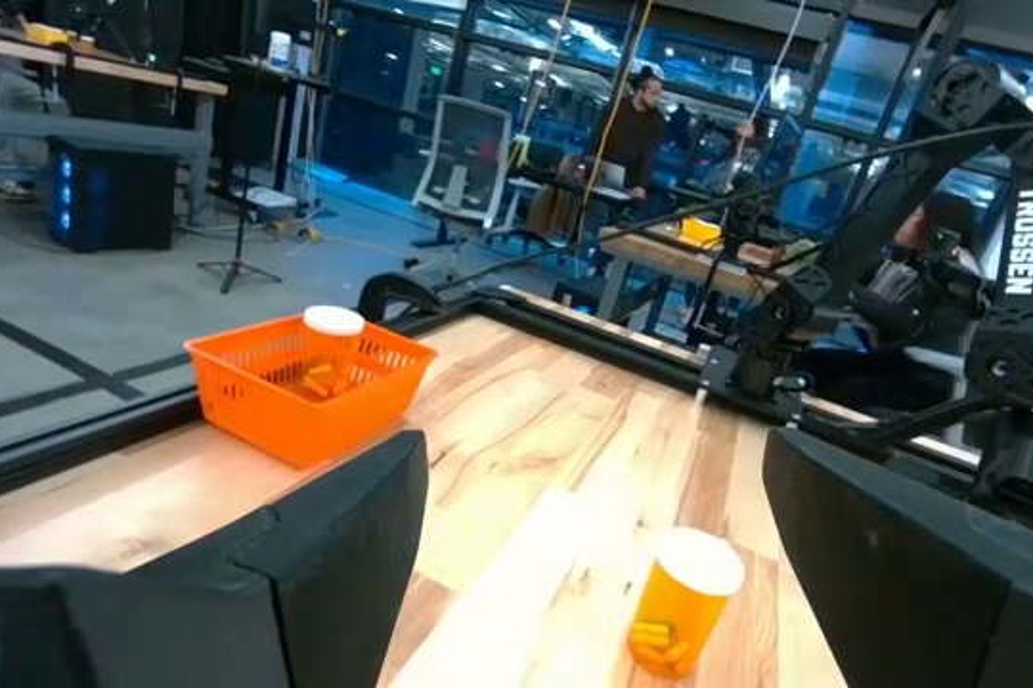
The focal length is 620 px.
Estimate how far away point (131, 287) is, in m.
2.542
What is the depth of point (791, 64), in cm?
308.7
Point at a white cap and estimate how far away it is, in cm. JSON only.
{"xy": [335, 322], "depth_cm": 47.3}
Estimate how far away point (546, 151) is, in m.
3.643
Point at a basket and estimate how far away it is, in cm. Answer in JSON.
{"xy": [293, 430], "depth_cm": 38.6}
